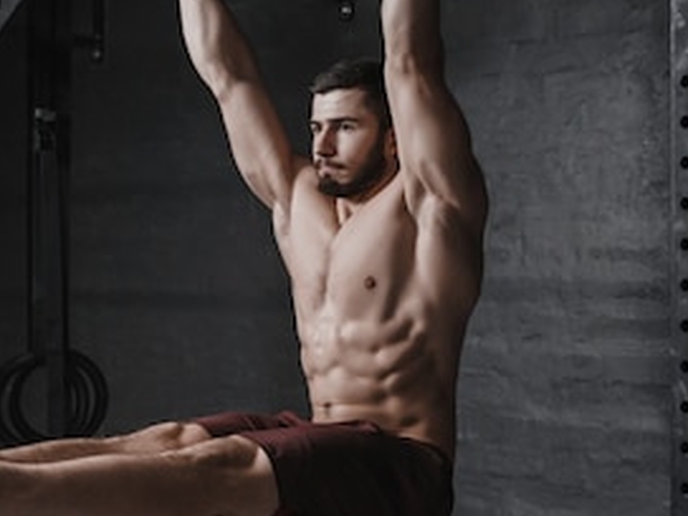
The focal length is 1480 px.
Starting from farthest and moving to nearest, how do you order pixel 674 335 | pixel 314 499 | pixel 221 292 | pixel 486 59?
pixel 221 292
pixel 486 59
pixel 314 499
pixel 674 335

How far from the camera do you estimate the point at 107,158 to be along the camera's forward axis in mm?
5079

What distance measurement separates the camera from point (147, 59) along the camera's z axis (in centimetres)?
493

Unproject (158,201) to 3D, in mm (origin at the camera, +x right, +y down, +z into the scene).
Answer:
(-613, -188, 4865)

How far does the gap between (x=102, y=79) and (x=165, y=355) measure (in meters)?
1.01

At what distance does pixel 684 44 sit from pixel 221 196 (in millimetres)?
2661

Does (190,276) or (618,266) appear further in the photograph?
(190,276)

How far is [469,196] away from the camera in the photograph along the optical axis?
9.85 ft

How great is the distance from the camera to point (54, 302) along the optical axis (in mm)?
3467

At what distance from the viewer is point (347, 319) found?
3129mm

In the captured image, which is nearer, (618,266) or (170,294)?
(618,266)

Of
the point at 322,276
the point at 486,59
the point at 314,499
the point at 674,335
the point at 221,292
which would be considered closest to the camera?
the point at 674,335

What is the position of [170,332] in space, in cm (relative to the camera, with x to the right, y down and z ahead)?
(-57, 24, 483)

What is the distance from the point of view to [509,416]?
12.6 feet

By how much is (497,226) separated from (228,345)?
1114mm

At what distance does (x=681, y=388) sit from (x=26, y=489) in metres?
1.07

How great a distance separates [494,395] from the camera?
3.88 metres

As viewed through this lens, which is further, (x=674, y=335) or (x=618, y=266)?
(x=618, y=266)

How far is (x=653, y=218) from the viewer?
353cm

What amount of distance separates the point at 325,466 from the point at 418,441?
11.6 inches

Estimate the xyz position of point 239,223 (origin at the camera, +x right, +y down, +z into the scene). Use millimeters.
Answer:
(-325, -106, 4578)

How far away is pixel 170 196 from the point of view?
482 centimetres

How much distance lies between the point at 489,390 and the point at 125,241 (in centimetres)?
162
